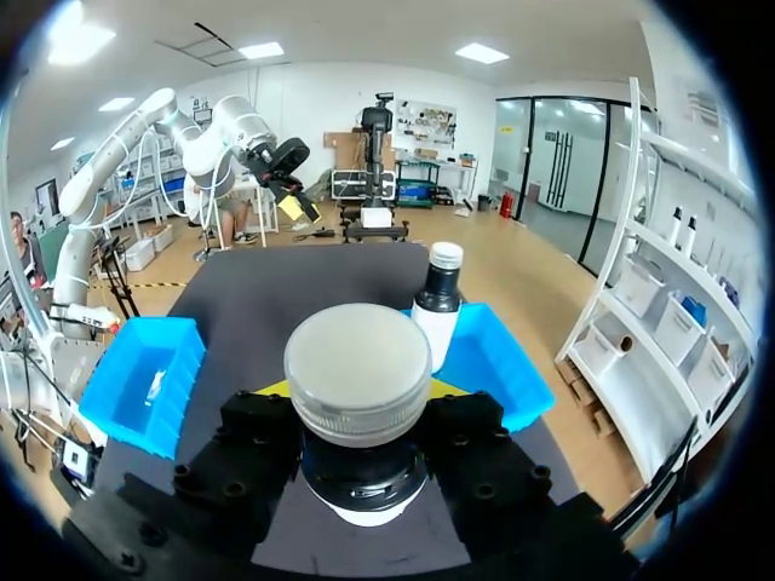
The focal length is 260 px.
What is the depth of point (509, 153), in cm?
366.9
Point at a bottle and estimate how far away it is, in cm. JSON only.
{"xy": [437, 303], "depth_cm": 31.0}
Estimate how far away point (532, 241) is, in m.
3.023
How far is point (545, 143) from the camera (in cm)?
279.7
